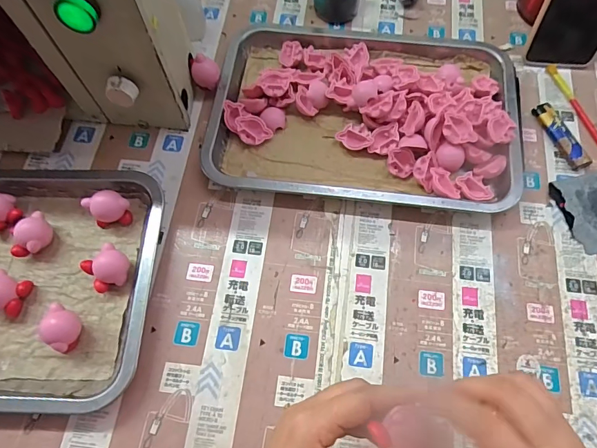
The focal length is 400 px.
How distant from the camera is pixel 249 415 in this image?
325 mm

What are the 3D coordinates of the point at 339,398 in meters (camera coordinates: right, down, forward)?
(0.025, 0.104, 0.238)

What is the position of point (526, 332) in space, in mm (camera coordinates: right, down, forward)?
(199, 95, 344)

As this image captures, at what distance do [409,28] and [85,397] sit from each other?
50.7 cm

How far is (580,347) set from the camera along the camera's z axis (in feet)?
1.11

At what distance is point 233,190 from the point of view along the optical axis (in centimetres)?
40.9

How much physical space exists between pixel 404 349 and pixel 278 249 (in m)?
0.14

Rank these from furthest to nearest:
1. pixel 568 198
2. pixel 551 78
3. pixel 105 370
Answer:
pixel 551 78 → pixel 568 198 → pixel 105 370

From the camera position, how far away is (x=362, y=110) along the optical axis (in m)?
0.41

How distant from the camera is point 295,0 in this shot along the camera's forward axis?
0.51 metres

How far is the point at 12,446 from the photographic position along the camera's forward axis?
12.68 inches

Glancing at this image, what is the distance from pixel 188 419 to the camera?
0.33m

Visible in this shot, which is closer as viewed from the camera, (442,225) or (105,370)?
(105,370)

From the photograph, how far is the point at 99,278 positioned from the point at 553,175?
0.44 meters

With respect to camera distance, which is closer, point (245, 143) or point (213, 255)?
point (213, 255)

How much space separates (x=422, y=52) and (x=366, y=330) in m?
0.32

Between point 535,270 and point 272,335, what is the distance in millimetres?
249

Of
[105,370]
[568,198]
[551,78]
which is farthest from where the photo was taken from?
[551,78]

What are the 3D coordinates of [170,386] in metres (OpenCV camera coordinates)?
(-0.106, 0.135, 0.336)

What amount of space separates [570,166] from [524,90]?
10.4cm

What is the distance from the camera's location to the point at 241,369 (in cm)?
34.0

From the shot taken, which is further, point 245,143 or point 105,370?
point 245,143

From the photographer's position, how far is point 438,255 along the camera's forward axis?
37.5cm
